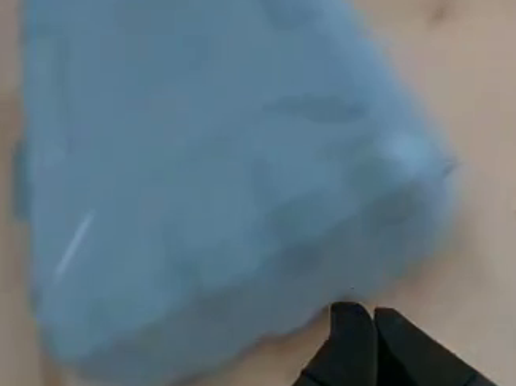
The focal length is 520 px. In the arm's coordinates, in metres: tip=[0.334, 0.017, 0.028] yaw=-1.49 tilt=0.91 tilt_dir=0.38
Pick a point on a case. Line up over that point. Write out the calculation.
Case: pixel (242, 165)
Going straight down, the gripper lands at: (419, 379)
Offset right in the image ≈ -0.039 m
Offset up in the image ≈ 0.055 m
Image right, in the arm's axes = (cos(yaw), sin(yaw)) = (cos(-1.49), sin(-1.49)) = (0.081, -0.997)
Image up, in the arm's axes = (-sin(yaw), cos(yaw)) = (0.997, 0.081)
Move = offset right × image right + offset up × image up = -0.039 × (0.081, -0.997) + 0.055 × (0.997, 0.081) = (0.052, 0.043) m
Goal = tip + move = (0.334, 0.017) + (0.052, 0.043) = (0.386, 0.060) m
Distance to move = √(0.052² + 0.043²) = 0.067 m
Already lined up (within 0.02 m)? 0.067 ≥ 0.02, so no
